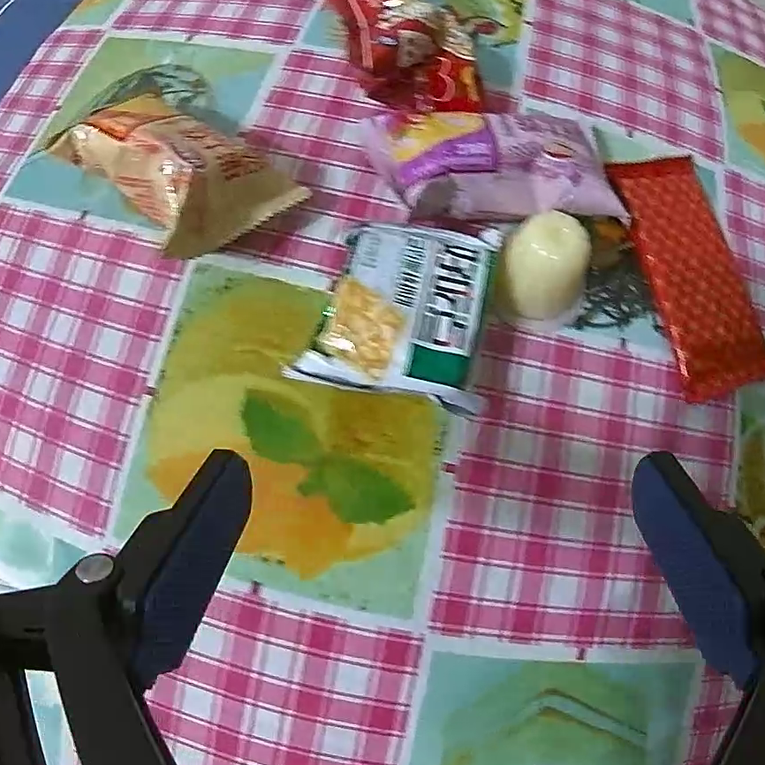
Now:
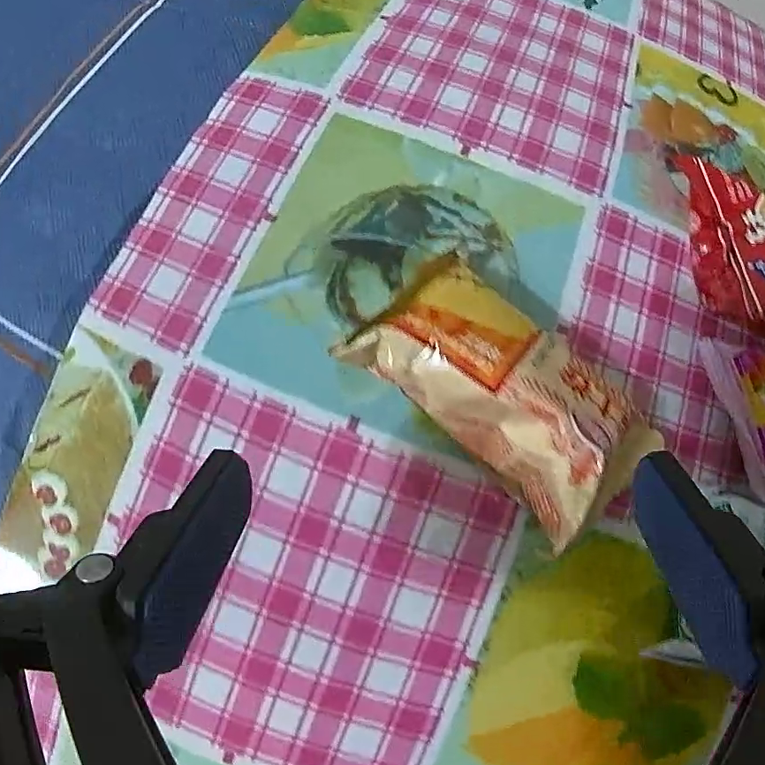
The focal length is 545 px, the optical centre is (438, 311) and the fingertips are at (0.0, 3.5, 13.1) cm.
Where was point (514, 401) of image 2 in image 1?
[134, 143]
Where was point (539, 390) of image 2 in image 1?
[152, 135]
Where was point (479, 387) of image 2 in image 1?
[114, 140]
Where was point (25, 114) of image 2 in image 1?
out of view
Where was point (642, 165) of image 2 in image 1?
[336, 17]
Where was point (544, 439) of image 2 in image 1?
[156, 167]
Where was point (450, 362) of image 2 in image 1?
[100, 130]
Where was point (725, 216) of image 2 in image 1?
[365, 18]
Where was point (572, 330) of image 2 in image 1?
[249, 134]
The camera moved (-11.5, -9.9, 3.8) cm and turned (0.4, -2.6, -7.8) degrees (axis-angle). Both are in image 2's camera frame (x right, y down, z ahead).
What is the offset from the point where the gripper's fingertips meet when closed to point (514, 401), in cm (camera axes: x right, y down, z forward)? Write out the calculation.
Same point in image 1: (134, 143)
Lens distortion: too large to triangulate
Estimated depth ≈ 14.1 cm
Right of the camera = (x - centre x) · depth / focal length = (514 - 438) · 14.1 / 545 = 2.0 cm
Down from the camera = (y - centre y) · depth / focal length = (401 - 311) · 14.1 / 545 = 2.3 cm
From the fingertips = (right, down, depth) - fingertips = (2.0, 2.3, 14.1) - (0.0, 3.5, 13.1) = (2.0, -1.2, 1.0) cm
If I closed now, would that point be between the fingertips? maybe
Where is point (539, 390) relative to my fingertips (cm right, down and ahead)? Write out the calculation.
Same point in image 1: (152, 135)
Lens distortion: too large to triangulate
Estimated depth ≈ 14.2 cm
Right of the camera = (x - centre x) · depth / focal length = (539 - 438) · 14.2 / 545 = 2.6 cm
Down from the camera = (y - centre y) · depth / focal length = (390 - 311) · 14.2 / 545 = 2.1 cm
From the fingertips = (right, down, depth) - fingertips = (2.6, 2.1, 14.2) - (0.0, 3.5, 13.1) = (2.6, -1.4, 1.1) cm
If I closed now, would that point be between the fingertips? maybe
